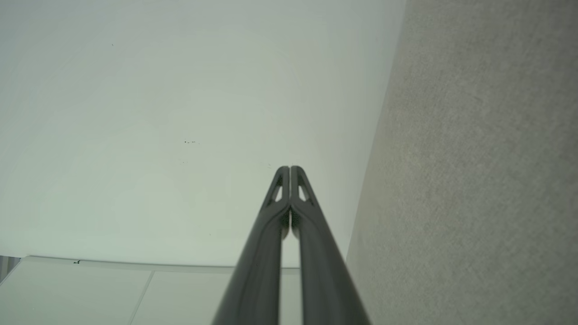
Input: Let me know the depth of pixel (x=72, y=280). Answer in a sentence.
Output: Pixel (x=72, y=280) sits 70.3 centimetres from the camera.
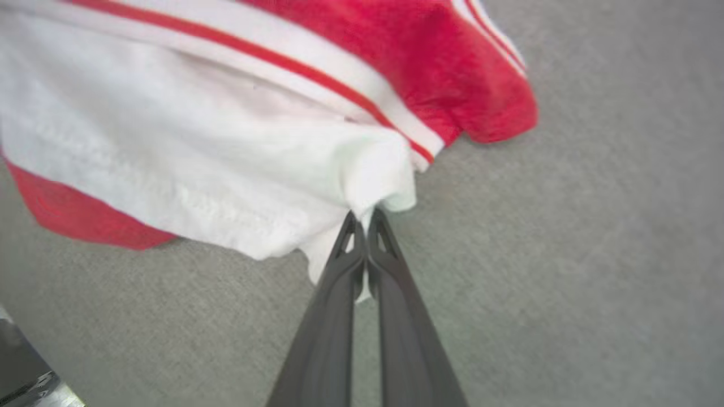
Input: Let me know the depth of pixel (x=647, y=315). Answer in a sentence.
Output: Pixel (x=647, y=315) sits 13.4 centimetres from the camera.
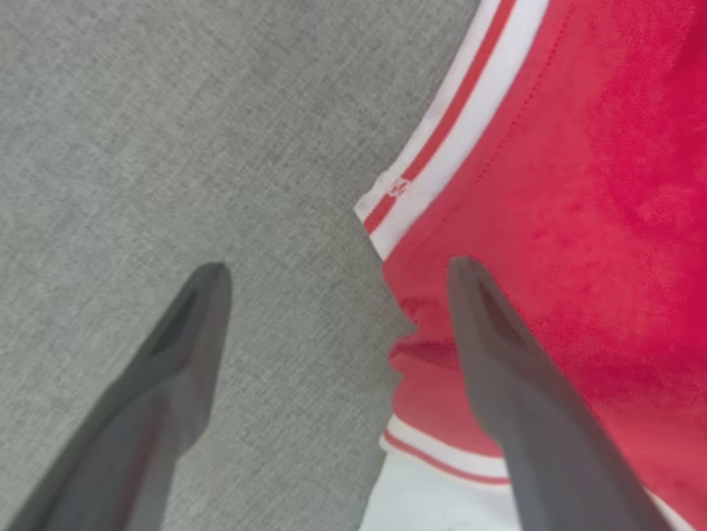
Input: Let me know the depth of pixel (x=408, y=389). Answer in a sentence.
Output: Pixel (x=408, y=389) sits 16.0 centimetres from the camera.
